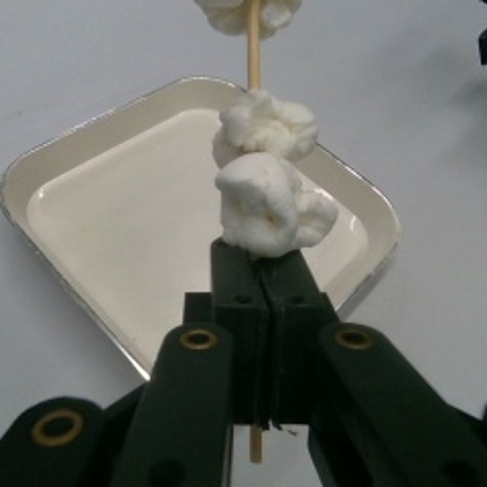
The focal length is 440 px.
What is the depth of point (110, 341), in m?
0.181
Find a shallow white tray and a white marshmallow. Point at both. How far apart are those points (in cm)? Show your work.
Shallow white tray: pixel (110, 195), depth ≈ 22.2 cm
White marshmallow: pixel (268, 126), depth ≈ 10.0 cm
Difference in the image plane ≈ 6.2 cm
Depth difference = 22.2 - 10.0 = 12.2 cm
Total distance = √(difference in the image plane² + depth difference²) = √(6.2² + 12.2²) = 13.7 cm
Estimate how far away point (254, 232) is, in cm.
9.4
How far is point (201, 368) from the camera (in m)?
0.065
